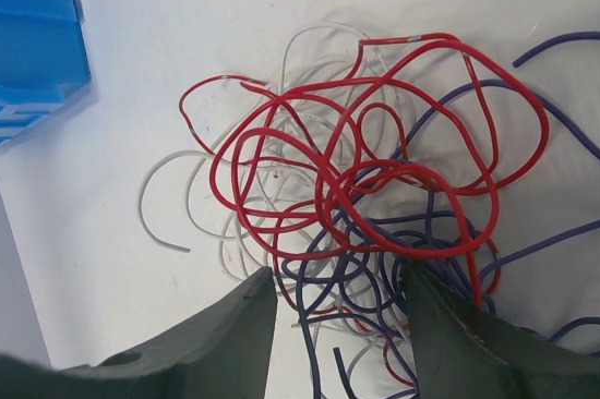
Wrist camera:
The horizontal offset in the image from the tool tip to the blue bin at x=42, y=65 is 208 mm to the left.
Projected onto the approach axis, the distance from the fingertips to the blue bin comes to 187 mm.
